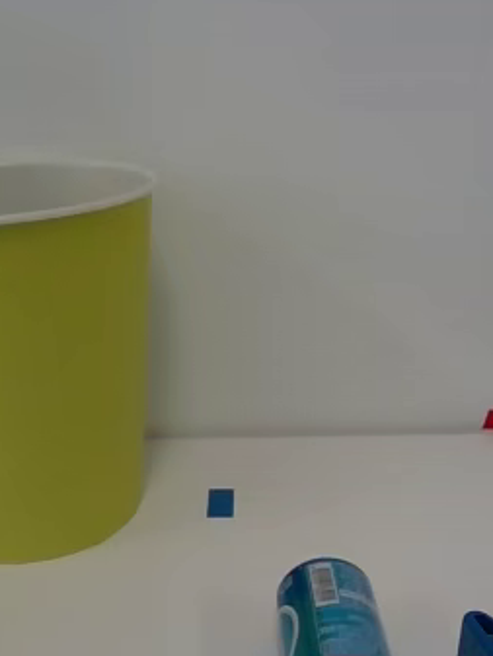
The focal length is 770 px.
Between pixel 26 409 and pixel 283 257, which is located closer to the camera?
pixel 26 409

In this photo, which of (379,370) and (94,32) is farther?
(379,370)

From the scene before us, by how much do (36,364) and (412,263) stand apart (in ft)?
1.03

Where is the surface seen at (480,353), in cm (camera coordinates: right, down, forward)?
(18.8, 2.2, 64.1)

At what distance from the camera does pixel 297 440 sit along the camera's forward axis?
642mm

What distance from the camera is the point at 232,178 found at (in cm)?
58.2

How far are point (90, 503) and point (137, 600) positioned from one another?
0.07 metres

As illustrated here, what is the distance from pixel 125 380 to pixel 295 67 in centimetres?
25.0

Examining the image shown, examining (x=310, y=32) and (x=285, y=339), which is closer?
(x=310, y=32)

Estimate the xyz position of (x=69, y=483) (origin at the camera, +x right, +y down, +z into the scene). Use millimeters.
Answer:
(-111, 97, 466)

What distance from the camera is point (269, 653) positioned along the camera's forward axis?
405 mm

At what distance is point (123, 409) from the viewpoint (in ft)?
1.60

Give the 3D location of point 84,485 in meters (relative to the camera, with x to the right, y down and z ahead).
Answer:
(-0.103, 0.100, 0.475)

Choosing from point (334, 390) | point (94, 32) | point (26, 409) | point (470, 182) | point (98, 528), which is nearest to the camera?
point (26, 409)

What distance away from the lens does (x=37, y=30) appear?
53.8 cm

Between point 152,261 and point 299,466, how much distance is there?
196mm

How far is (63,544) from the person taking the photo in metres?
0.48

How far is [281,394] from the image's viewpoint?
25.30 inches

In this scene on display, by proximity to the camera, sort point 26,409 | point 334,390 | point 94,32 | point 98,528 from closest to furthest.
point 26,409, point 98,528, point 94,32, point 334,390

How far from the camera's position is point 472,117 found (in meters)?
0.58

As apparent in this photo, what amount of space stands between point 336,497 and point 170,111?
11.84 inches

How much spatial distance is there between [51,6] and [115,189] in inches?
5.05

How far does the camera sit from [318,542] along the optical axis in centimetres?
50.3
